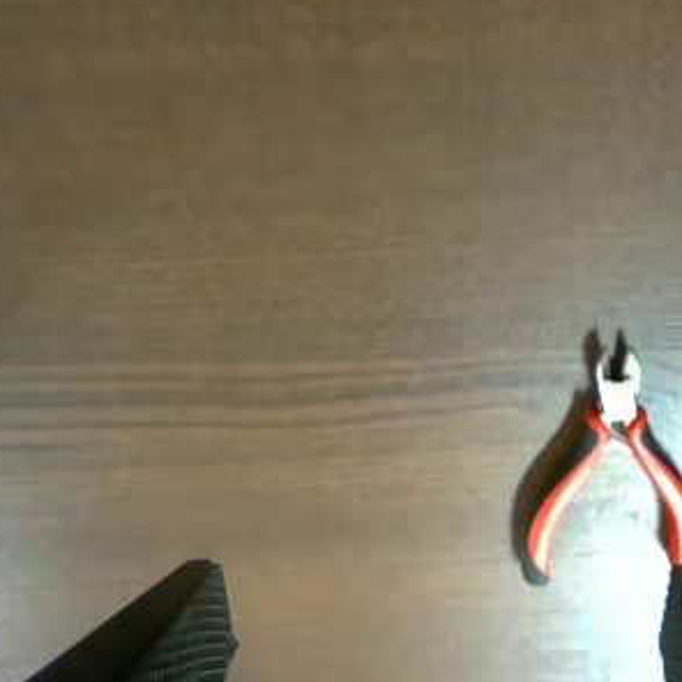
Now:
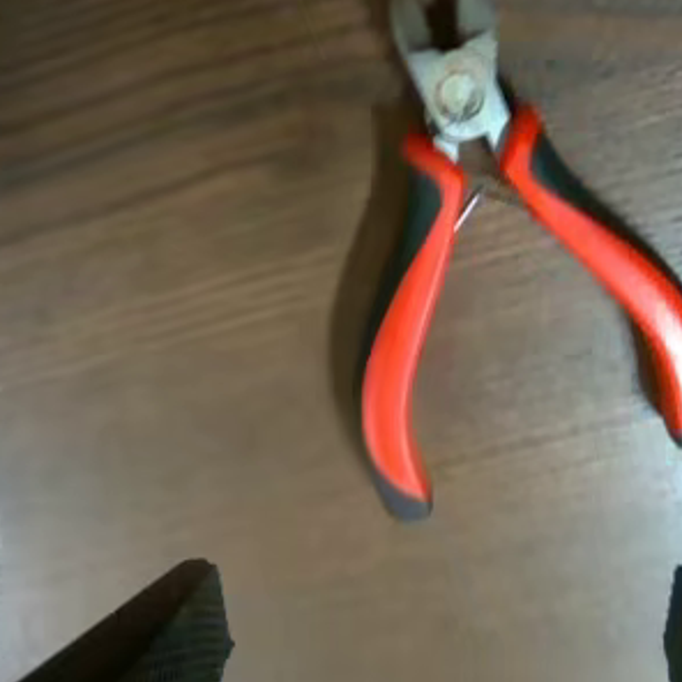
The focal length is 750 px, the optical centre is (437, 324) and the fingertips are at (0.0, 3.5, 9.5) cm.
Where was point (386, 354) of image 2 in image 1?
[551, 502]
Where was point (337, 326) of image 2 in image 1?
[523, 483]
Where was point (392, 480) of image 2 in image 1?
[536, 564]
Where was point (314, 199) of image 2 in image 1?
[534, 424]
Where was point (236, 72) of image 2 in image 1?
[519, 367]
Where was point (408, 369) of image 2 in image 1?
[558, 511]
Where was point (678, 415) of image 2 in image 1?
[677, 553]
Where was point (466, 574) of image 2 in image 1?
[547, 619]
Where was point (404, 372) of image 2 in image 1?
[556, 511]
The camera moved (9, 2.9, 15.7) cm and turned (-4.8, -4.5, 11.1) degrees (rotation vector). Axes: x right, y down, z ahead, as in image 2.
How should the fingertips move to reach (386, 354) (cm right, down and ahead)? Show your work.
Match in image 1: (551, 502)
Lens distortion: small
With the camera's turn undone = (551, 502) rotated by (4.8, 4.5, -11.1) degrees = (636, 409)
Parallax in x = 636 - 386 = 250 px
Pixels from centre = 636 - 437 = 199 px
Depth = (focal length * move right - pixels from centre * move ahead) / parallax = (750 * 9 - 199 * 15.7) / 250 = (6750 - 3124.3) / 250 = 3625.7 / 250 = 14.5 cm
Right of the camera = (x - centre x) * depth / focal length = (386 - 437) * 14.5 / 750 = -1.0 cm
Down from the camera = (y - centre y) * depth / focal length = (354 - 324) * 14.5 / 750 = 0.6 cm
Offset = (right, down, depth) - fingertips = (-1.0, 0.6, 14.5) - (0.0, 3.5, 9.5) = (-1.0, -2.9, 5.0) cm
Between the fingers? no
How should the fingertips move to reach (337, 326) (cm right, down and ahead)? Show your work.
Match in image 1: (523, 483)
Lens distortion: small
With the camera's turn undone = (523, 483) rotated by (4.8, 4.5, -11.1) degrees = (605, 395)
Parallax in x = 605 - 337 = 268 px
Pixels from centre = 605 - 437 = 168 px
Depth = (focal length * move right - pixels from centre * move ahead) / parallax = (750 * 9 - 168 * 15.7) / 268 = (6750 - 2637.6) / 268 = 4112.4 / 268 = 15.3 cm
Right of the camera = (x - centre x) * depth / focal length = (337 - 437) * 15.3 / 750 = -2.0 cm
Down from the camera = (y - centre y) * depth / focal length = (326 - 324) * 15.3 / 750 = 0.0 cm
Offset = (right, down, depth) - fingertips = (-2.0, 0.0, 15.3) - (0.0, 3.5, 9.5) = (-2.0, -3.5, 5.8) cm
Between the fingers? no
